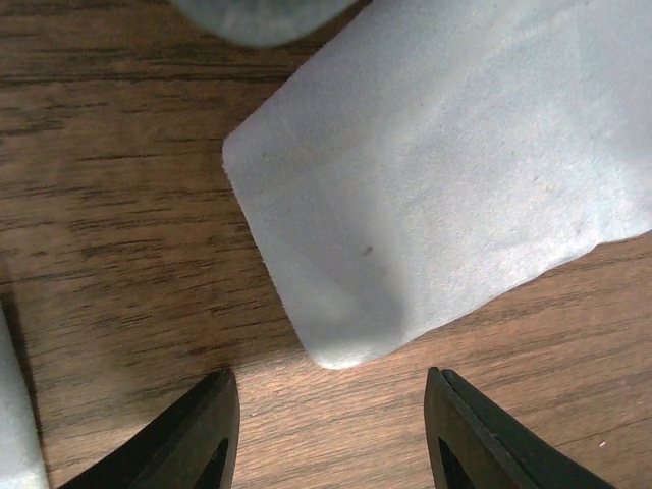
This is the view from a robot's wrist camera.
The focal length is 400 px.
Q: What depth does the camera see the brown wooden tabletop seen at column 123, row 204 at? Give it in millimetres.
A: approximately 77 millimetres
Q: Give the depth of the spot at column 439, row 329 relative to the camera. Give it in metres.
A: approximately 0.108 metres
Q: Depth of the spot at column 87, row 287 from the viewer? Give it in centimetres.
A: approximately 8.0 centimetres
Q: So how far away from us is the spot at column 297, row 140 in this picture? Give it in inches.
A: approximately 3.2 inches
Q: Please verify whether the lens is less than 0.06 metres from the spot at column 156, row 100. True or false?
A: false
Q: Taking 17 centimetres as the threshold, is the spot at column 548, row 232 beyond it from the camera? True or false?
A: false
